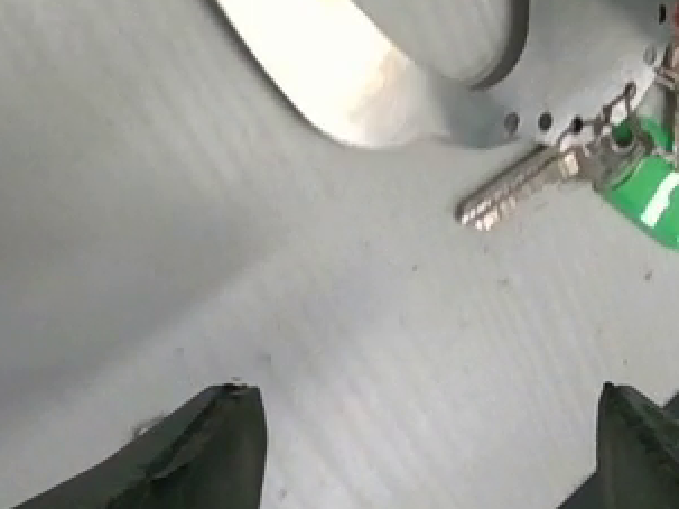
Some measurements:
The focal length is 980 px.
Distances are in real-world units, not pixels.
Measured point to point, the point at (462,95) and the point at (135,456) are 11.8 cm apart.
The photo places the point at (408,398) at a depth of 22.0 cm.
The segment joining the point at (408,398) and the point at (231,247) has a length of 5.8 cm.
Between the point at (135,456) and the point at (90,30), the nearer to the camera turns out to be the point at (135,456).
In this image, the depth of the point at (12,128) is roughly 16.4 cm.
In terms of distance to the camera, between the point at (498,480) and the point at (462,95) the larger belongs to the point at (498,480).
